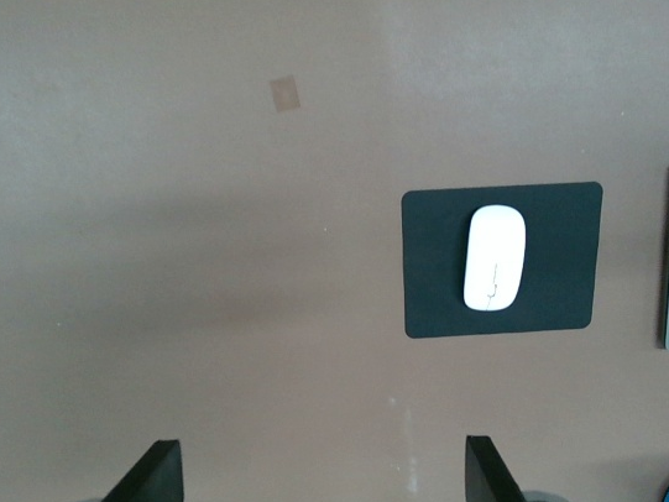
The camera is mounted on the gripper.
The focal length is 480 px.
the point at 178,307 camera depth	52.0 cm
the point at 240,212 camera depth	49.4 cm
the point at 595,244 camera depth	49.4 cm
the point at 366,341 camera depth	52.6 cm
